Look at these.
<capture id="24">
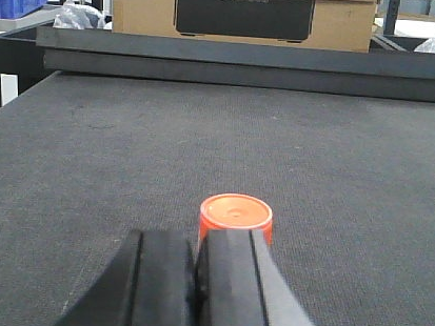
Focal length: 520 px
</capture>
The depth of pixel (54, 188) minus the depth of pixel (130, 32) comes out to -39.2 cm.
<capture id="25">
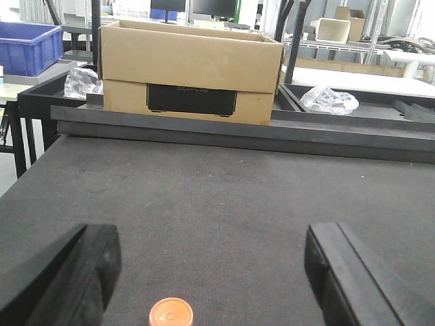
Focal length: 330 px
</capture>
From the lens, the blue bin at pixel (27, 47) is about 134.9 cm away.
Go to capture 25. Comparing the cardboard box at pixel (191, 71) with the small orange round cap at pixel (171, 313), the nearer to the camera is the small orange round cap.
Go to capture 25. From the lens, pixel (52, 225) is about 57.6 cm away.
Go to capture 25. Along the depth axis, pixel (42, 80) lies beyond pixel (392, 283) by 135.3 cm.
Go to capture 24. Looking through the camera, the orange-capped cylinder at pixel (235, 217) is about 33.2 cm away.
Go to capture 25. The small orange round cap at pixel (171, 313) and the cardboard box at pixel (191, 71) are 63.4 cm apart.
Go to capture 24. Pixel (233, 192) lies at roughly 53.4 cm from the camera.
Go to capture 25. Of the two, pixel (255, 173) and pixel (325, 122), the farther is pixel (325, 122).
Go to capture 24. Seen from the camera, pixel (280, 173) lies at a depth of 59.1 cm.
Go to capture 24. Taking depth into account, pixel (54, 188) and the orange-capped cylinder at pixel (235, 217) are 24.9 cm apart.
